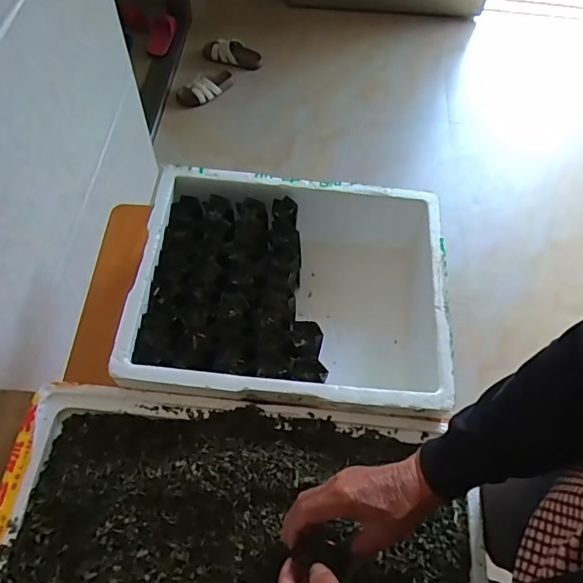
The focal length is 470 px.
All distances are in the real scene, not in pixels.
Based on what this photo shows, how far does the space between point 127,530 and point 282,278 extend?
38.9 centimetres

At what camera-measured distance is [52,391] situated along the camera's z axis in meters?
0.64

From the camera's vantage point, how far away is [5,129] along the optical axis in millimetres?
764

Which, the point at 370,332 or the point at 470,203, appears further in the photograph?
the point at 470,203

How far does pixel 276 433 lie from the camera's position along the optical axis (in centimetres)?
63.8

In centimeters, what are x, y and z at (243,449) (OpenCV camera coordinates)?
(-6.2, 20.2, 60.7)

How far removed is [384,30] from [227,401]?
1826 mm

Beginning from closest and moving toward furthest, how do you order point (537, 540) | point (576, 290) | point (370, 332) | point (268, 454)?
point (537, 540) → point (268, 454) → point (370, 332) → point (576, 290)

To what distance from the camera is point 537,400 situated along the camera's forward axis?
405mm

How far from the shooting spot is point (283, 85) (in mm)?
1770

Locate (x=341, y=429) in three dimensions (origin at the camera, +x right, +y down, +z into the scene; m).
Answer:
(0.068, 0.188, 0.646)

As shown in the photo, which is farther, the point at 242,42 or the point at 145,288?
the point at 242,42

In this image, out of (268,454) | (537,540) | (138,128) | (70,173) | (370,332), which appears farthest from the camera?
(138,128)

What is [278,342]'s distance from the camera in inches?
26.32

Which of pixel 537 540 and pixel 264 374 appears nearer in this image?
pixel 537 540

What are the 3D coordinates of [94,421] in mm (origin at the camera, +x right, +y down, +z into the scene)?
(-272, 179, 654)

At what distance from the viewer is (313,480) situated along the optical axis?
1.902 feet

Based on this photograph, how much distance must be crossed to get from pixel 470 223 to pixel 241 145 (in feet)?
2.78

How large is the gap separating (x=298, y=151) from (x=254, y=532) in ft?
4.77

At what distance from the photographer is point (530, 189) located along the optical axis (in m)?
1.66

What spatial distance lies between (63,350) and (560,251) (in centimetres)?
151.8

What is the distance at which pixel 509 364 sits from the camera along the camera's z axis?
136.1cm

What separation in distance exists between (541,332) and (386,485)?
1.16 metres
